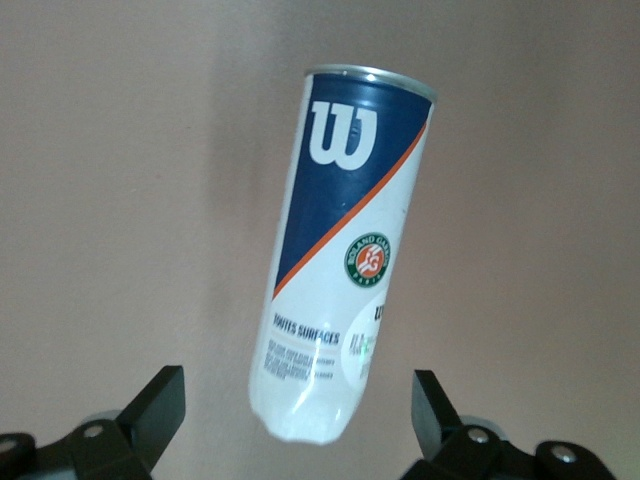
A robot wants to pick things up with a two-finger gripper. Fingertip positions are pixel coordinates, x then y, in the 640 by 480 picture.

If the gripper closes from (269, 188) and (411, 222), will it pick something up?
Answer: Yes

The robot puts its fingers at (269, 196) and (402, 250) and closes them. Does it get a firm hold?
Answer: Yes

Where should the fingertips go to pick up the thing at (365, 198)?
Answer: [[253, 250], [400, 276]]

